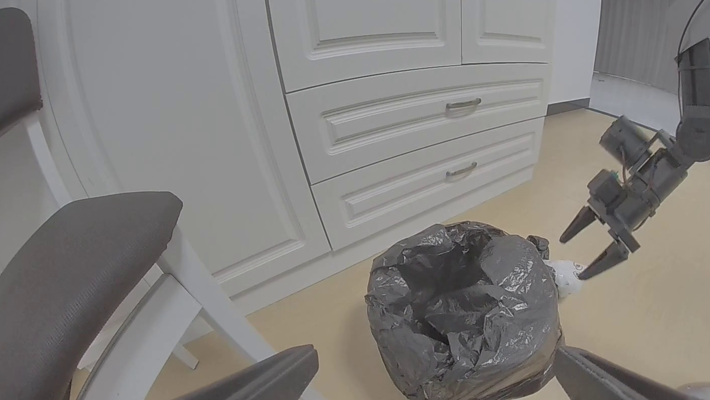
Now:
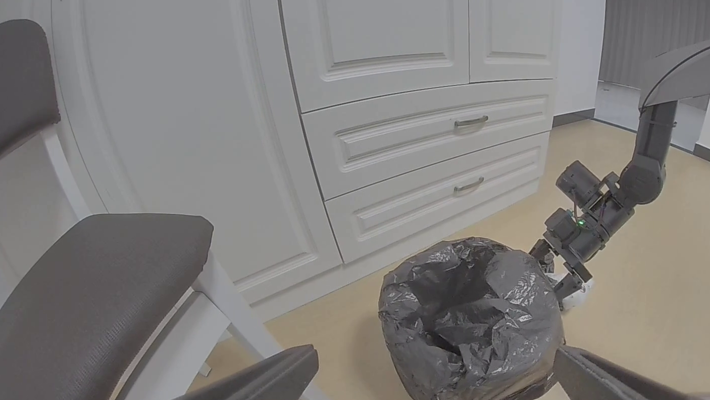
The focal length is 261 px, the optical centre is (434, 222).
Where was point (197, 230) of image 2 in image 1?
[163, 205]
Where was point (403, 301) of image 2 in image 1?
[392, 285]
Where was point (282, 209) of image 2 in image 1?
[267, 194]
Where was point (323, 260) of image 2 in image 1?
[310, 248]
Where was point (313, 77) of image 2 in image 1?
[298, 55]
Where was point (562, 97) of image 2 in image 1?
[556, 85]
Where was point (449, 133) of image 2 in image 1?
[440, 116]
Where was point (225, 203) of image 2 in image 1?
[208, 188]
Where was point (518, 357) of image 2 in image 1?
[511, 349]
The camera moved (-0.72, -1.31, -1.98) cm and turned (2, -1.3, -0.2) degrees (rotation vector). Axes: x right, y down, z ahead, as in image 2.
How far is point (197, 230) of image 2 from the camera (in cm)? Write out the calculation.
In image 1: (163, 205)
Lens distortion: too large to triangulate
Estimated depth ≈ 15.3 cm
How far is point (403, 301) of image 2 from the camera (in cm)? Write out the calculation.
In image 1: (392, 285)
Lens distortion: small
With the camera's turn undone = (392, 285) rotated by (-2, 1.3, 0.2) degrees = (397, 294)
Shift in y = 294 - 301 = -7 px, too small to triangulate
Estimated depth ≈ 33.8 cm
